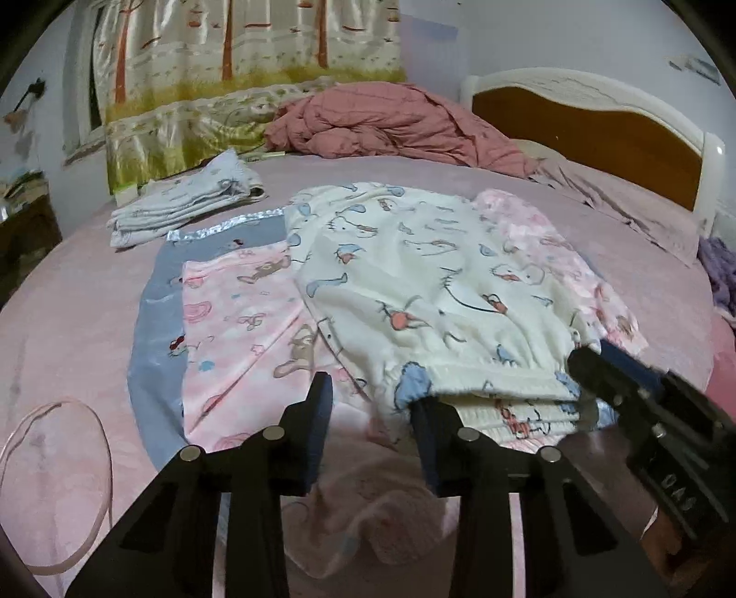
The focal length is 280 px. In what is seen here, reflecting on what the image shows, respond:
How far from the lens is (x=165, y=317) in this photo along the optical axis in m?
0.201

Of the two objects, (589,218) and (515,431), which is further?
(589,218)

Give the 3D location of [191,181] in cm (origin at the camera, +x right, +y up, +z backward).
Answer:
(-37.8, 26.9, -47.8)

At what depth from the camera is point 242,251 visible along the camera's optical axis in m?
0.293

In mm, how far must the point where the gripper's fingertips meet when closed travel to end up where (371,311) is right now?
40

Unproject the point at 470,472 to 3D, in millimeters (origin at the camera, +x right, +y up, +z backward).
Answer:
(29, -46, -65)

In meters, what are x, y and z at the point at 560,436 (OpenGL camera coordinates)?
(0.104, -0.070, -0.114)

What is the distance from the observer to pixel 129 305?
0.220 m

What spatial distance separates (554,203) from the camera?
525 millimetres

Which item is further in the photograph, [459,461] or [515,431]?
[515,431]

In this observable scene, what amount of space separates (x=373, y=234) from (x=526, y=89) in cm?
139.7

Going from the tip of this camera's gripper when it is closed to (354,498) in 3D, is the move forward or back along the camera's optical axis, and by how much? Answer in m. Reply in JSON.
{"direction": "back", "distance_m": 0.033}

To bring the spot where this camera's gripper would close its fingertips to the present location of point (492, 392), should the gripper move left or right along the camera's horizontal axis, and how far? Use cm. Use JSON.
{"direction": "right", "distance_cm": 5.5}

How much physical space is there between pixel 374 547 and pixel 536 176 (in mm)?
965

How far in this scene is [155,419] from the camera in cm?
12.1

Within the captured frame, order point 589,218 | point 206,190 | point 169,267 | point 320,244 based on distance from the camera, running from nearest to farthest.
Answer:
point 320,244 < point 169,267 < point 206,190 < point 589,218

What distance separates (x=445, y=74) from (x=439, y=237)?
1.580 m

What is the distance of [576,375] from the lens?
0.362 ft

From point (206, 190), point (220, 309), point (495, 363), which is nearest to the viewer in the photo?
point (495, 363)

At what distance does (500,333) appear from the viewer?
5.36 inches

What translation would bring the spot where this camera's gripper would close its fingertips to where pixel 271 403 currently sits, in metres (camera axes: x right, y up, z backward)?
(-0.049, -0.015, -0.004)

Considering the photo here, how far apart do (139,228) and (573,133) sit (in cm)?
146.4

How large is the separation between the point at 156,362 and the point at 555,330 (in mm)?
264

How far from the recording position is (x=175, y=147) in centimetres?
81.3

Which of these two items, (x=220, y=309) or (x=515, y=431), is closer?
(x=515, y=431)

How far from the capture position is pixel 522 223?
335 mm

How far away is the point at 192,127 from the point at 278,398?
127.7 centimetres
